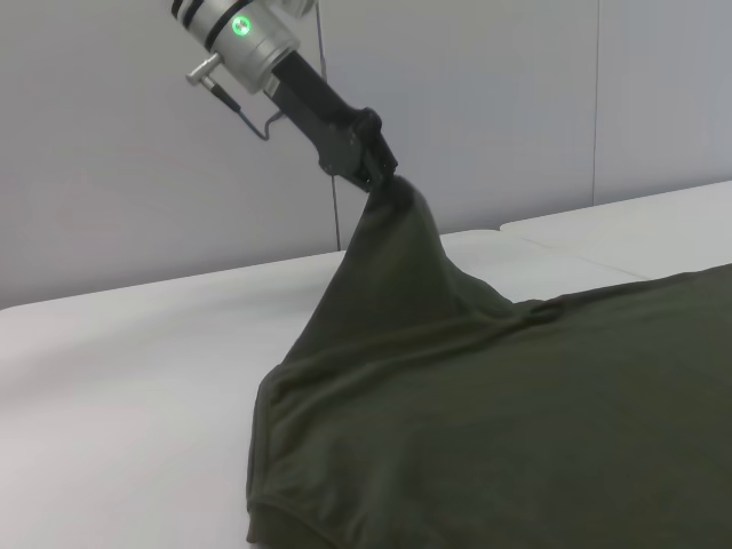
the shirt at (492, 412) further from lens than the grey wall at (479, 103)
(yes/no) No.
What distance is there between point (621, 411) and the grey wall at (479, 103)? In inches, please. 22.6
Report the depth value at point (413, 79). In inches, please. 33.8
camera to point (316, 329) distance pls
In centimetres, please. 54.7
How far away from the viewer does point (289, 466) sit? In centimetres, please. 37.7
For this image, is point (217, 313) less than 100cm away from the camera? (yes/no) Yes.
